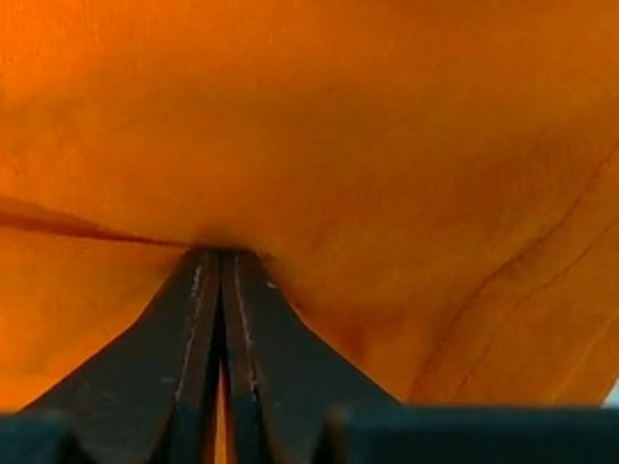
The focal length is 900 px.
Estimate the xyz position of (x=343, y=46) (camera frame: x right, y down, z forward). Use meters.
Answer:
(0.005, -0.027, 0.131)

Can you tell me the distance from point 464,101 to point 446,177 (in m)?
0.012

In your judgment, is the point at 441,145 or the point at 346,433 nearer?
the point at 346,433

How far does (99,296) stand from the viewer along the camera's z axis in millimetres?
144

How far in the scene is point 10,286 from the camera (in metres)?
0.141

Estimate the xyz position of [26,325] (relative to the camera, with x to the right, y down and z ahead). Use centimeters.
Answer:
(-4.6, 1.5, 14.4)

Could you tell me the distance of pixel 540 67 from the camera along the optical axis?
0.137m

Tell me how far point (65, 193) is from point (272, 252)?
1.33 inches

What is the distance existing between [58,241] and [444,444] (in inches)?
4.54

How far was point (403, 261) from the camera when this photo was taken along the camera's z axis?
14.7 centimetres

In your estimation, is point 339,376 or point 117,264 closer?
point 339,376

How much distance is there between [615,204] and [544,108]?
2.1cm

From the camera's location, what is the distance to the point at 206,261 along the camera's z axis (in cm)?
13.4

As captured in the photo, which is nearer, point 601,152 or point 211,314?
point 211,314

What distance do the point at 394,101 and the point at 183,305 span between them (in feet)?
0.149

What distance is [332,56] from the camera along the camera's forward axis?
0.431ft

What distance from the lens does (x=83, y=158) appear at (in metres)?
0.133

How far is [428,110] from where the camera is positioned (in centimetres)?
13.6

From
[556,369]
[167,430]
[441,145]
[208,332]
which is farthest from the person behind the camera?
[556,369]

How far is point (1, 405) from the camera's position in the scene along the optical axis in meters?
0.151

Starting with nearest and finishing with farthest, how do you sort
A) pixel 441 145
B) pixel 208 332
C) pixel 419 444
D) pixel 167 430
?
pixel 419 444 < pixel 167 430 < pixel 208 332 < pixel 441 145

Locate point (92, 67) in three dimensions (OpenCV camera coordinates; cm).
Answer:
(-3.1, -2.4, 12.6)
